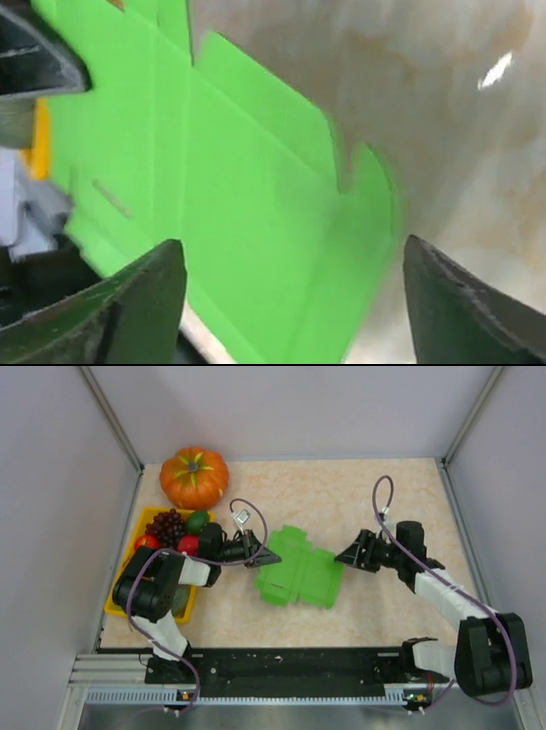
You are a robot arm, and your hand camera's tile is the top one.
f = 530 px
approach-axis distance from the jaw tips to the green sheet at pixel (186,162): 6.8 centimeters
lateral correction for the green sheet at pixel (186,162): left
